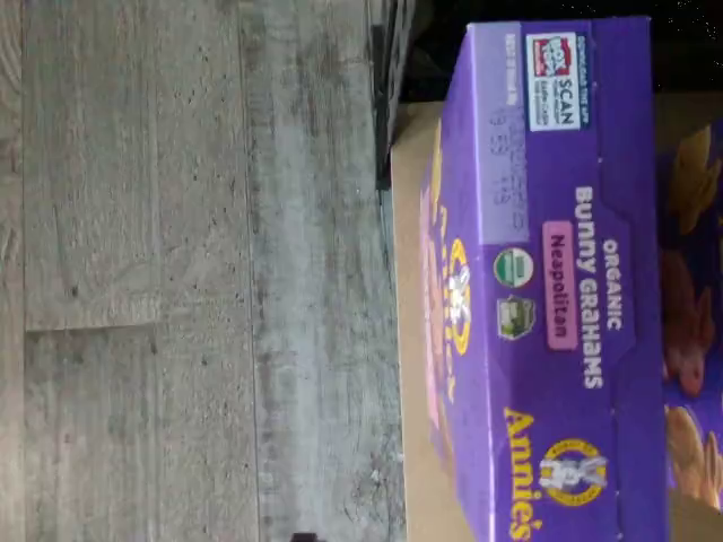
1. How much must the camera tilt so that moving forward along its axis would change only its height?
Roughly 7 degrees
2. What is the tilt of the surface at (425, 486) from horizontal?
Roughly 4 degrees
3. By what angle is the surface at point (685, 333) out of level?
Roughly 88 degrees
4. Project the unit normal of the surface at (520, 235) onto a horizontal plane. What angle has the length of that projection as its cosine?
Roughly 82 degrees
